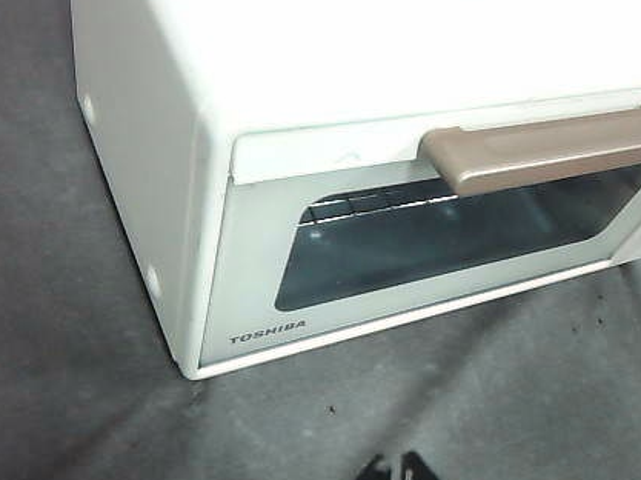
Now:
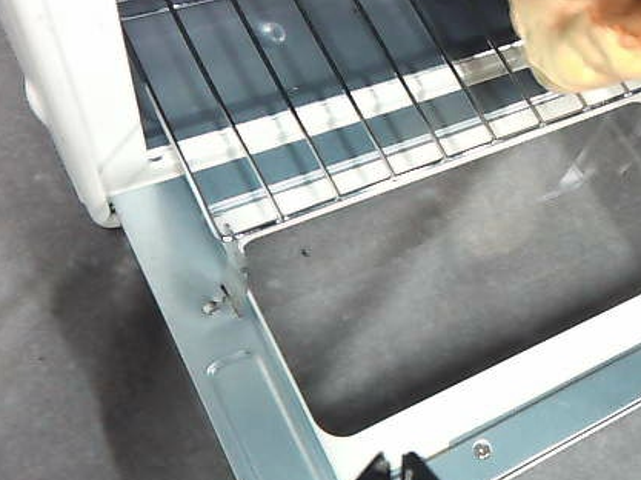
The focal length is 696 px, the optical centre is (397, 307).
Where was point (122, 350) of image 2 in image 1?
[184, 479]
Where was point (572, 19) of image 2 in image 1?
moved
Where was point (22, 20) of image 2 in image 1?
[201, 248]
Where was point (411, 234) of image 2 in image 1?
[416, 399]
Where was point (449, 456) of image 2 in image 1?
out of view
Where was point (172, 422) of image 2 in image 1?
out of view
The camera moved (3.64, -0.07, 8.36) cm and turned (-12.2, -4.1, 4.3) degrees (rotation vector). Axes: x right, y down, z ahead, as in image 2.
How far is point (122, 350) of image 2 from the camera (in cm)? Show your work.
Match in image 1: (184, 479)
Lens distortion: small
Without the rotation = (184, 479) rotated by (12.2, 4.1, -4.3) degrees = (250, 339)
Shift in x = 250 - 122 = 128 px
Pixels from centre = 250 - 397 = -147 px
Depth = (focal length × move right - pixels from centre × move ahead) / shift = (696 × 3.64 - (-147) × 8.36) / 128 = (2533.44 - (-1228.92)) / 128 = 3762.36 / 128 = 29.4 cm
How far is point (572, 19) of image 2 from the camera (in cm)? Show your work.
Match in image 1: it moved, so can't triangulate
Depth by eye ≈ 24.3 cm
